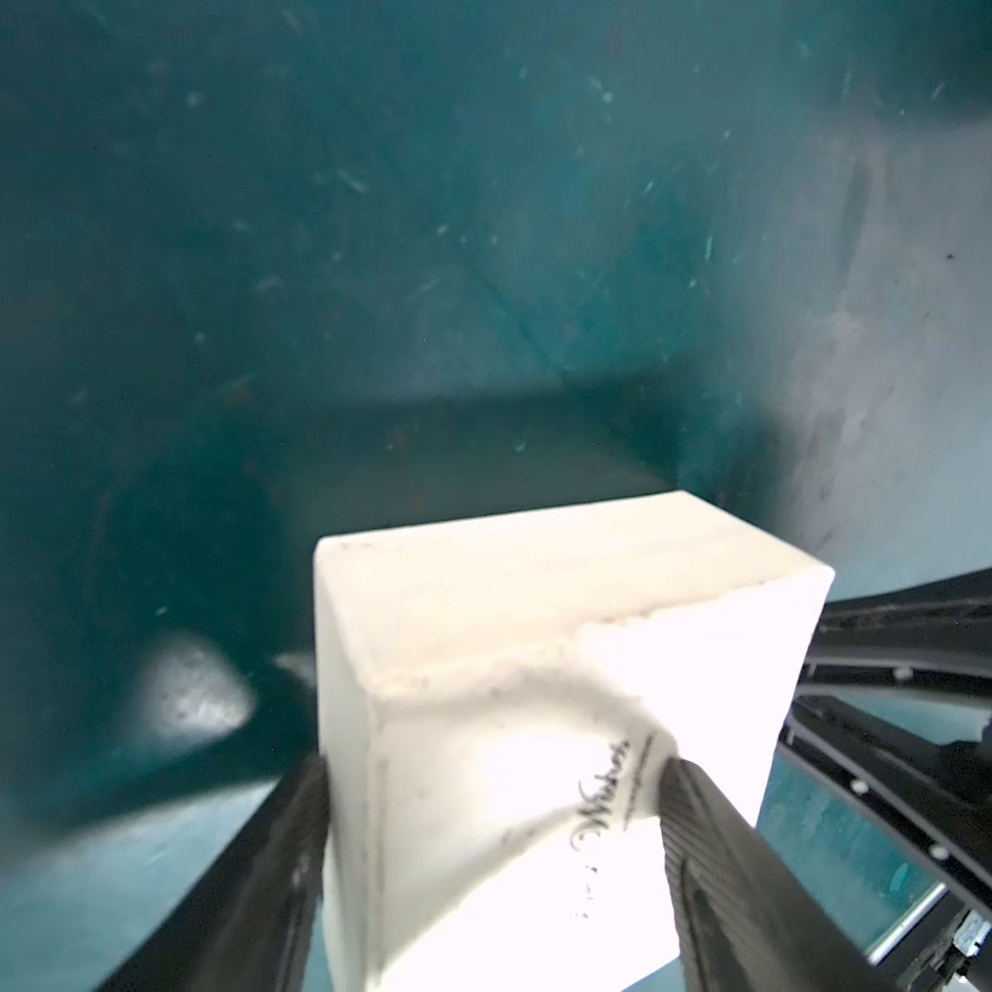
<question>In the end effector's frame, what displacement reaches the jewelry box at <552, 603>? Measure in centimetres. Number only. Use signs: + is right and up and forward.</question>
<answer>0.8, 3.8, 0.2</answer>
